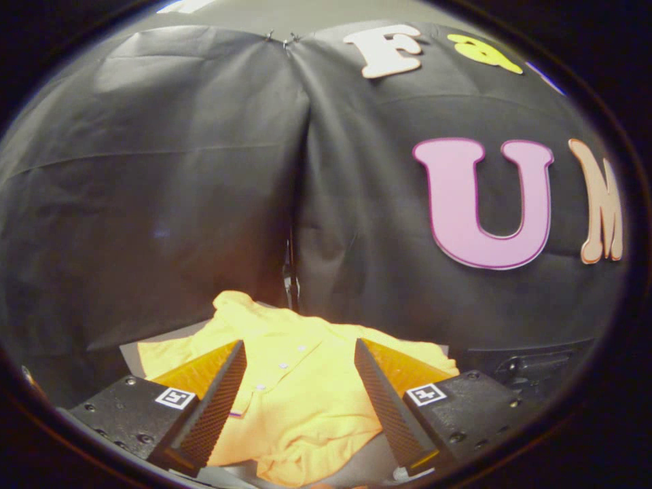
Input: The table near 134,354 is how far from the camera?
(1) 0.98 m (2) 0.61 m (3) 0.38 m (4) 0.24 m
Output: 4
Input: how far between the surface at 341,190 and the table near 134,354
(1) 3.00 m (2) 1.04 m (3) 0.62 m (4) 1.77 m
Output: 3
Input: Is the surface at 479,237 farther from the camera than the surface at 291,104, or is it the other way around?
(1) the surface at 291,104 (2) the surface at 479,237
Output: 1
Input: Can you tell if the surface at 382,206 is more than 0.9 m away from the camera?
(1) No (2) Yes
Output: 1
